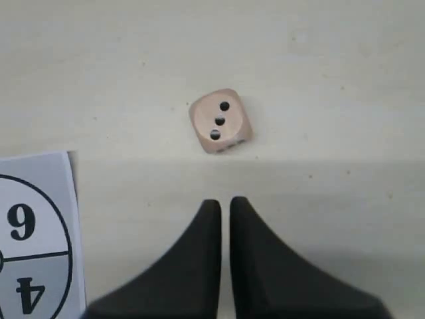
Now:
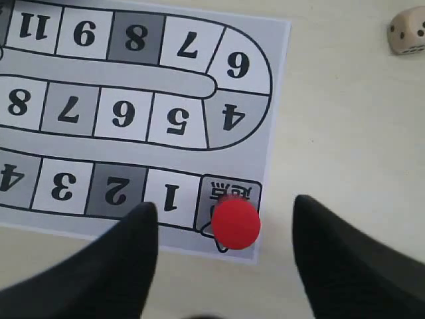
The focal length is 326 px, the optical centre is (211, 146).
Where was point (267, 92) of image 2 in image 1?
[65, 248]
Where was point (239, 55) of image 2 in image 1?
[20, 208]
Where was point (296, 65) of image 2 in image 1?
[93, 202]
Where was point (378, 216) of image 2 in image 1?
out of view
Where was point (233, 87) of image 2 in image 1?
[22, 253]
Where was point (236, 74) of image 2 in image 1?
[21, 235]
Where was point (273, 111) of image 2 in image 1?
[78, 273]
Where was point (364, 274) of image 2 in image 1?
on the gripper
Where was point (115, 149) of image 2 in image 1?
out of view
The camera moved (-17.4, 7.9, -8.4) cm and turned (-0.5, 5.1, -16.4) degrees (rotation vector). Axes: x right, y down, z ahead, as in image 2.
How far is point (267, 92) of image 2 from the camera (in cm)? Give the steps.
Same point in image 1: (65, 248)
Lens distortion: small
Without the rotation = (65, 248) rotated by (0.5, -5.1, 16.4) degrees = (5, 198)
Disparity in x = 5 − 267 = -262 px
Pixels from centre = 5 − 211 = -206 px
Depth = (focal length × move right − pixels from centre × move ahead) ÷ disparity = (326 × (-17.4) − (-206) × (-8.4)) ÷ (-262) = (-5672.4 − 1730.4) ÷ (-262) = -7402.8 ÷ (-262) = 28.3 cm
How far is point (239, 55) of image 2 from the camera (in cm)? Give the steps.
Same point in image 1: (20, 208)
Lens distortion: small
Without the rotation = (20, 208) rotated by (0.5, -5.1, 16.4) degrees = (-31, 145)
Disparity in x = -31 − 239 = -270 px
Pixels from centre = -31 − 211 = -242 px
Depth = (focal length × move right − pixels from centre × move ahead) ÷ disparity = (326 × (-17.4) − (-242) × (-8.4)) ÷ (-270) = (-5672.4 − 2032.8) ÷ (-270) = -7705.2 ÷ (-270) = 28.5 cm
